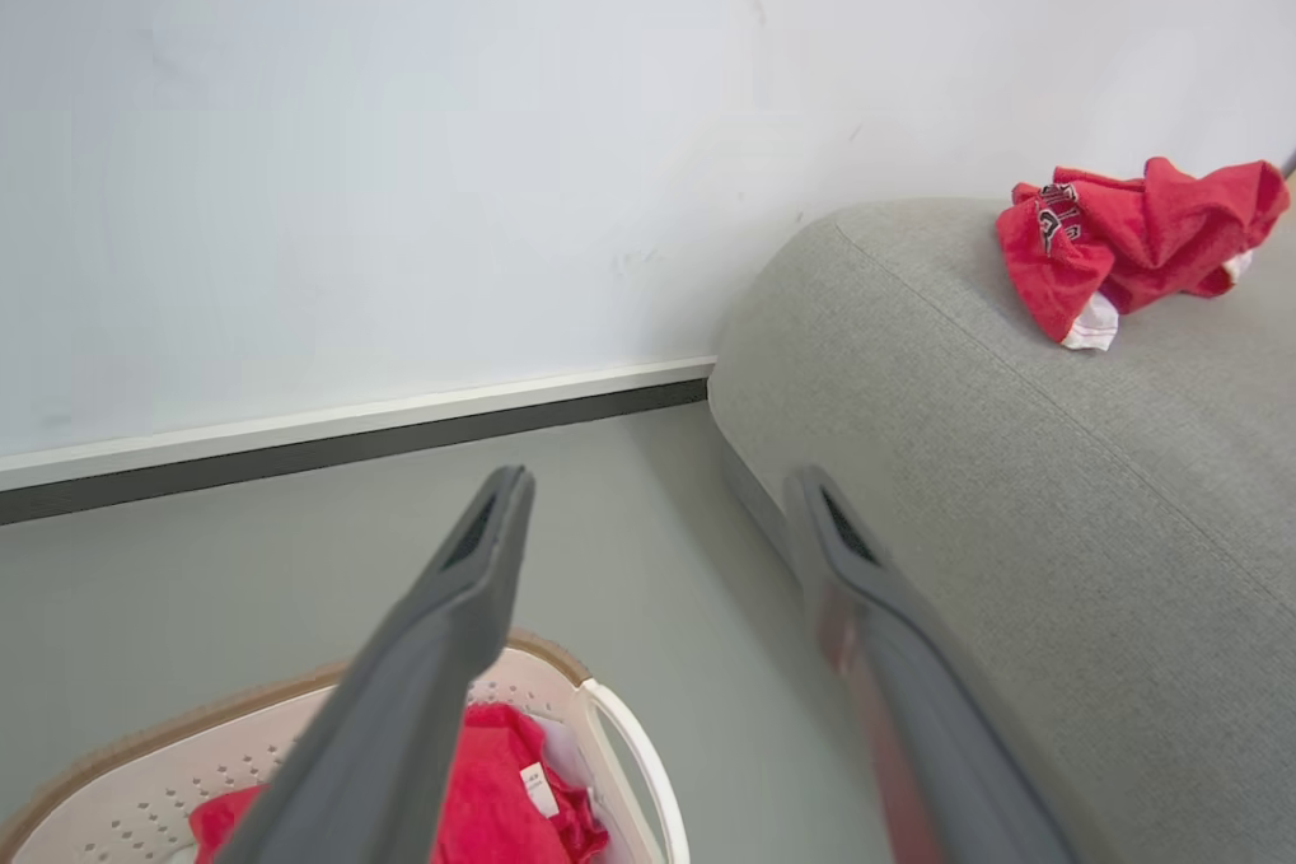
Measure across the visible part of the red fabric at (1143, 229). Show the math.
Real size ≈ 18.1 cm
Edge pixels: (1008, 268), (1286, 189)
Apparent size = √((1286 - 1008)² + (268 - 189)²) = 289 px
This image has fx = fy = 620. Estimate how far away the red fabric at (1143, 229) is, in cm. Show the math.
Depth = focal length × real size / apparent size = 620 × 18.1 / 289 = 38.8 cm
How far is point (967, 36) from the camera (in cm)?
61.7
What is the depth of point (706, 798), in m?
0.474
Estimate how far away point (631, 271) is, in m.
0.637
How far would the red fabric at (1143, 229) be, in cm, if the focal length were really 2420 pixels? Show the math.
Depth = focal length × real size / apparent size = 2420 × 18.1 / 289 = 151.6 cm
